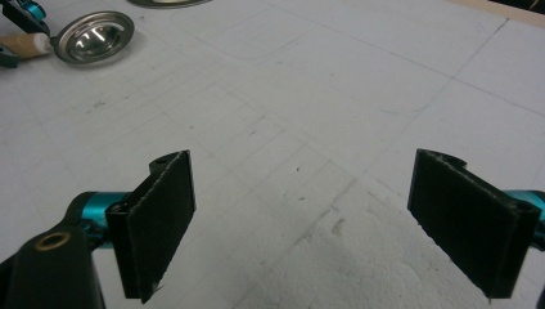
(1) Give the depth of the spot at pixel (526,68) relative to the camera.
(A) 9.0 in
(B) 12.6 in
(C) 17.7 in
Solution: A
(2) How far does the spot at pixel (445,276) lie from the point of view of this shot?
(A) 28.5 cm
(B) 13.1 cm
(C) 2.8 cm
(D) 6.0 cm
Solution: B
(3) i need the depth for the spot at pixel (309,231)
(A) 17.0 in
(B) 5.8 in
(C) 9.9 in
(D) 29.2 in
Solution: B
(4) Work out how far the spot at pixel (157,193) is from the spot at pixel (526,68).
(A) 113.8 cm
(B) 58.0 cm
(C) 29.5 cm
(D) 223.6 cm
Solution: C
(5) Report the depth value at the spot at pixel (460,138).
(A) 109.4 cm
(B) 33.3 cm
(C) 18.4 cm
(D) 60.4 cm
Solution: C
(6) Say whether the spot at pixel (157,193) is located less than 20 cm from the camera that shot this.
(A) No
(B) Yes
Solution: B
